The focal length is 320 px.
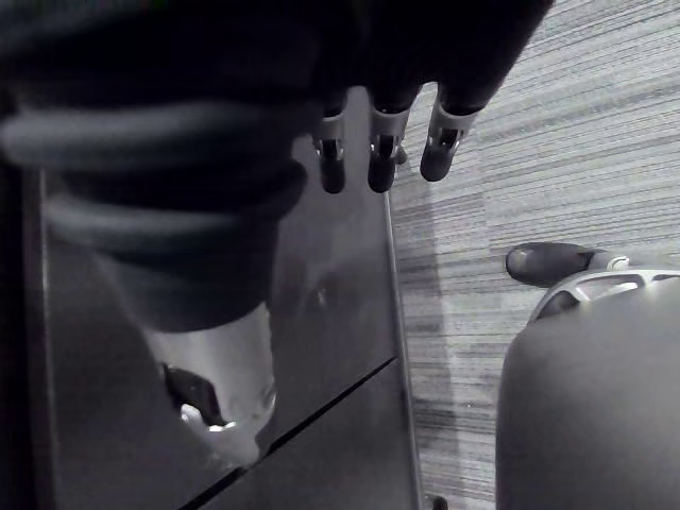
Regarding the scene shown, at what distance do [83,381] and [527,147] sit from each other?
67.6 centimetres

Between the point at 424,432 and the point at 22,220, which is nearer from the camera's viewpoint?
the point at 22,220

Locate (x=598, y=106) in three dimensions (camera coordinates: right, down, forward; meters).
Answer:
(0.439, -0.262, 0.516)

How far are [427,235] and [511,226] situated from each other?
0.483ft

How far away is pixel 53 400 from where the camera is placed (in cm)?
10.1

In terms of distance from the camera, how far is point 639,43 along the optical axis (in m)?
0.49

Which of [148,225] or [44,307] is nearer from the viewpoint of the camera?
[148,225]

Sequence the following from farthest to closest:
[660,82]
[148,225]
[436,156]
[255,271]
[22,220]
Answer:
[660,82] > [436,156] > [22,220] > [255,271] > [148,225]

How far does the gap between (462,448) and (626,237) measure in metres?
0.45

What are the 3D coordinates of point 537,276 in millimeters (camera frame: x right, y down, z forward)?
(328, 16, 506)

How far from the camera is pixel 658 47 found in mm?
479

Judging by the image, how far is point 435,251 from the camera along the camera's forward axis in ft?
2.08

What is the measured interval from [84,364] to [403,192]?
0.64 meters

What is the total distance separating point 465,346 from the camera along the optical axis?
1.961ft

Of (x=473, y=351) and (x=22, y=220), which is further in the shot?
(x=473, y=351)

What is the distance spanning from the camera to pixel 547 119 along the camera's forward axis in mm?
551

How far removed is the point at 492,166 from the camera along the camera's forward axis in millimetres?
589

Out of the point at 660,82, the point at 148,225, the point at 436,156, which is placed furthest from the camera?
the point at 660,82

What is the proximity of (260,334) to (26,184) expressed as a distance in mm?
92

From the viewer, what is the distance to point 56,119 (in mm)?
41

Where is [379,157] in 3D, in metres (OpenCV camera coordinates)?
(0.026, -0.057, 0.166)

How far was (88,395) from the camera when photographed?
0.11 metres

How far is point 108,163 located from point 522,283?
2.036 ft
